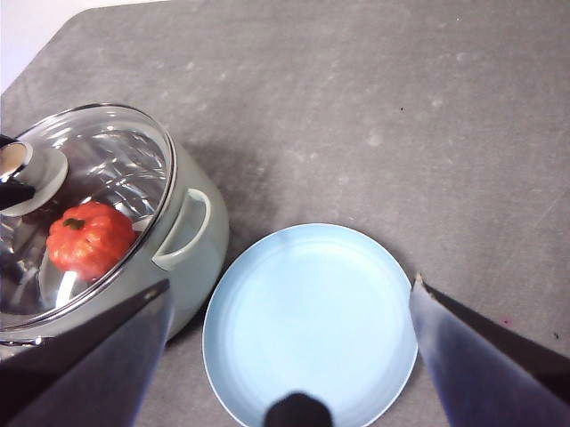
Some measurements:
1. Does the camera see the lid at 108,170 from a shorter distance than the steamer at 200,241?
Nope
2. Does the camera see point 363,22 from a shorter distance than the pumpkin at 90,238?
Nope
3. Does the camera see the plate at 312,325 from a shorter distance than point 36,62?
Yep
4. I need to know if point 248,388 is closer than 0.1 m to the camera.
Nope
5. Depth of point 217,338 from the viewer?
Seen from the camera, point 217,338 lies at a depth of 38.9 cm.
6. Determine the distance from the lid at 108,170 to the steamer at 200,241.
Going straight from the lid at 108,170 to the steamer at 200,241 covers 20.0 cm.
